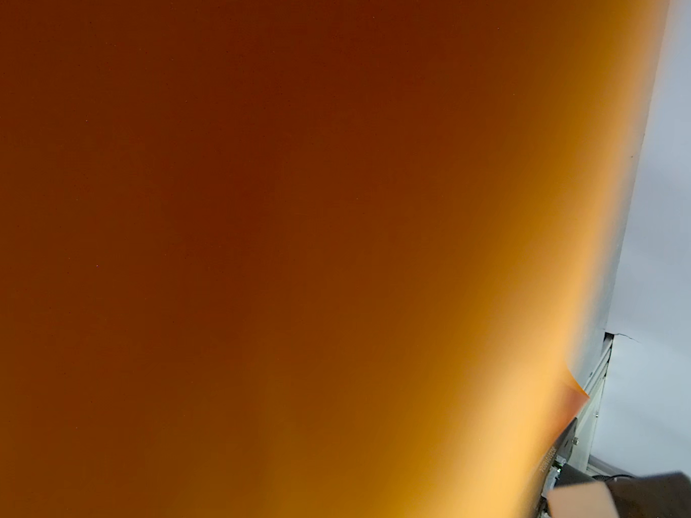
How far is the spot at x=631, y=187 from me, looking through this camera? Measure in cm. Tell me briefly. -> Estimated at 42.6 centimetres.
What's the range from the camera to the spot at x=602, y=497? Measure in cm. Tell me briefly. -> Looks like 9.9 centimetres.
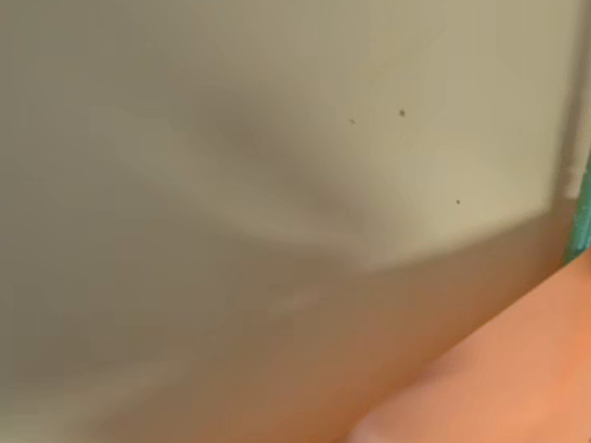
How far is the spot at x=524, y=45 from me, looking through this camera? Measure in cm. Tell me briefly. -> Estimated at 11.5 centimetres.
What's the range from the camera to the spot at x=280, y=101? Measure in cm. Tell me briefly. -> Looks like 11.4 centimetres.
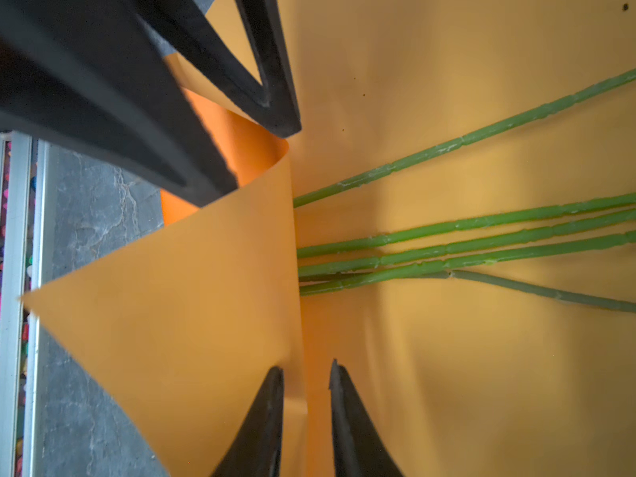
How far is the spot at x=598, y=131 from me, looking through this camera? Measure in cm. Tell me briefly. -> Estimated at 14.3 centimetres.
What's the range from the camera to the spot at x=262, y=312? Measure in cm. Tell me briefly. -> Looks like 8.9 centimetres.
